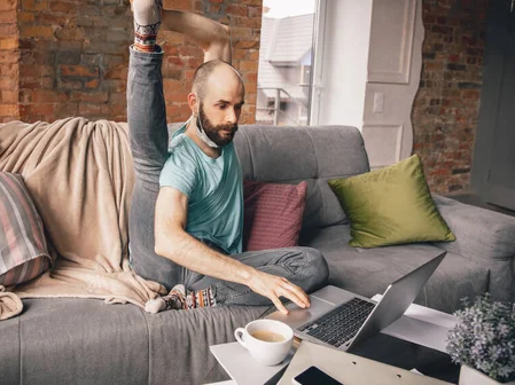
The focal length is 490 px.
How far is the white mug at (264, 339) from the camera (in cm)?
98.2
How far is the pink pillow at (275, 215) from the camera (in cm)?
190.9
